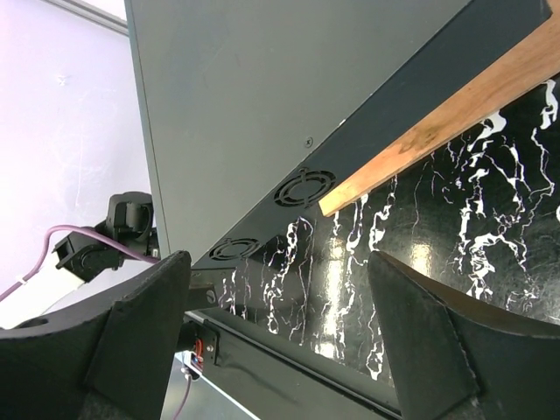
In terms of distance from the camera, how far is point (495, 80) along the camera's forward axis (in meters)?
0.387

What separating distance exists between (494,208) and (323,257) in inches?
10.13

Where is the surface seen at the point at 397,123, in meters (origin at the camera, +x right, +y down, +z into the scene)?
(0.054, -0.043, 0.162)

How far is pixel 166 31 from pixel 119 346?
0.325 m

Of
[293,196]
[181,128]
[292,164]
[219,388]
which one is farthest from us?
[219,388]

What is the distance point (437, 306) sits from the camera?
86 mm

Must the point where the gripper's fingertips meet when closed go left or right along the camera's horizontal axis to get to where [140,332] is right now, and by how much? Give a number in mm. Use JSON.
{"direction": "left", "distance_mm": 38}

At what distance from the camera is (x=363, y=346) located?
49.0cm

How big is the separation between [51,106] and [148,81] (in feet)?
2.169

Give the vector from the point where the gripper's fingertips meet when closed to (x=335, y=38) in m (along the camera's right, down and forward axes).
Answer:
(0.025, -0.099, 0.005)

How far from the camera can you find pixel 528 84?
366 millimetres

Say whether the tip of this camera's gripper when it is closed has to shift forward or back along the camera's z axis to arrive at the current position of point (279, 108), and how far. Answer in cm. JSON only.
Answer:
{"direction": "forward", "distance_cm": 3.4}

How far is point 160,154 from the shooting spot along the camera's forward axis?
0.313 meters

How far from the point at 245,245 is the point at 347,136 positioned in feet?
0.383

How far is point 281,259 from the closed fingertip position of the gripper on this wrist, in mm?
482

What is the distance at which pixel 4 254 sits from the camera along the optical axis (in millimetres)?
802

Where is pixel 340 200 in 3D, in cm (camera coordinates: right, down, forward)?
(8.8, -2.0, 52.8)

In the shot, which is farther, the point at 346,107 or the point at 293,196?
the point at 293,196

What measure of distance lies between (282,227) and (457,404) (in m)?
0.167

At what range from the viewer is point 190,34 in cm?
28.0

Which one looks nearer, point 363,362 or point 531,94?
point 531,94

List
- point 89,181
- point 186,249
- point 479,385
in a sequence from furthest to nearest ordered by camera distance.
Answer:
point 89,181 > point 186,249 > point 479,385

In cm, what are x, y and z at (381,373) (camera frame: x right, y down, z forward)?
(13.4, 21.9, 46.7)

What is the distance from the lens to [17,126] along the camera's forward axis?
0.798 m

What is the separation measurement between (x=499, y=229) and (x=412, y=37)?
33.2cm

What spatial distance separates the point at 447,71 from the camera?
139 mm

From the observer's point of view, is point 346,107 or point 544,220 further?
point 544,220
